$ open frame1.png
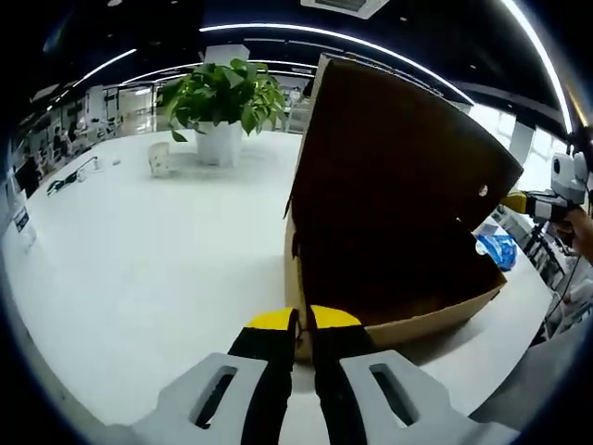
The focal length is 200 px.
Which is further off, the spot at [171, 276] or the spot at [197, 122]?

the spot at [197, 122]

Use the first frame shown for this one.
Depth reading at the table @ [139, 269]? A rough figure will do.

about 19 cm

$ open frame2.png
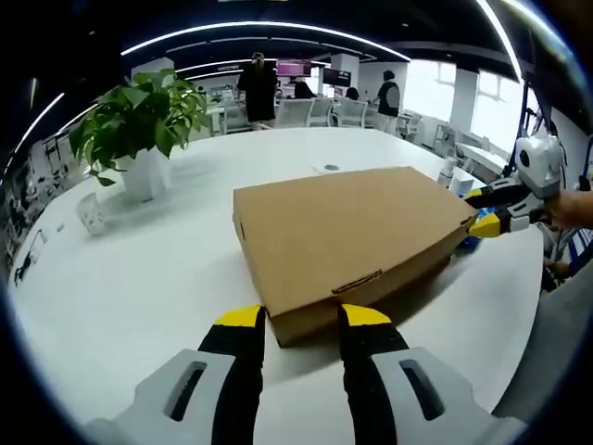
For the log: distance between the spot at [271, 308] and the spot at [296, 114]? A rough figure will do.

about 216 cm

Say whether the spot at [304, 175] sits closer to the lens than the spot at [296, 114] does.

yes

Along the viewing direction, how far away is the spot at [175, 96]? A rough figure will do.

about 32 cm

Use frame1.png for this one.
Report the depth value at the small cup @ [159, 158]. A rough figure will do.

about 38 cm

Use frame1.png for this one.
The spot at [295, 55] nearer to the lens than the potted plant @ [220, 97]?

no

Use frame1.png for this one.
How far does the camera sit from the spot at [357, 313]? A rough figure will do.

about 20 cm

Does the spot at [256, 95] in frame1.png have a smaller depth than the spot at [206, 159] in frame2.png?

yes

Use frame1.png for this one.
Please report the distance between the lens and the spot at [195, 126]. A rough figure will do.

about 38 cm

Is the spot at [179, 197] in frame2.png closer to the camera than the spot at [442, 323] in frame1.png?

no

